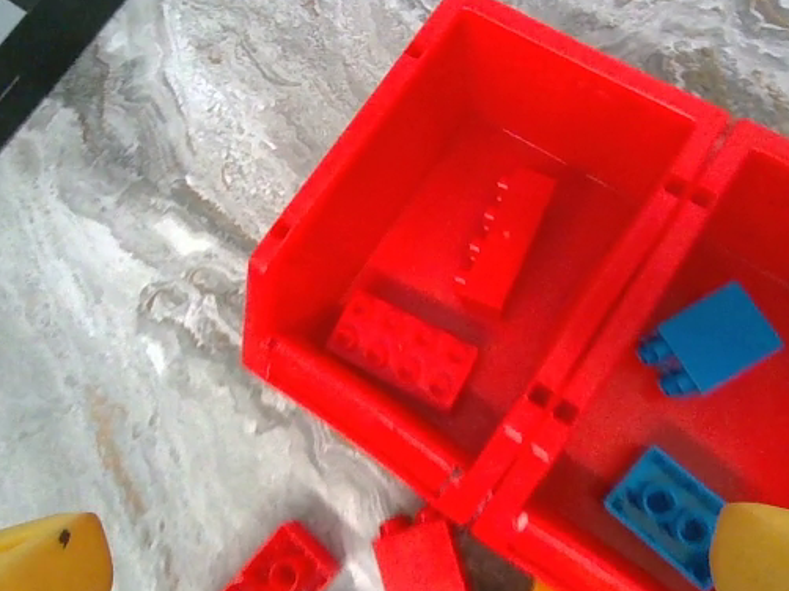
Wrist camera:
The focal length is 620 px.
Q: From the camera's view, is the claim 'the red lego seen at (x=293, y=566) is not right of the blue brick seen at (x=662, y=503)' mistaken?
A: no
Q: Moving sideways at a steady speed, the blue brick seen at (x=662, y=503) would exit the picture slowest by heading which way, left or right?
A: left
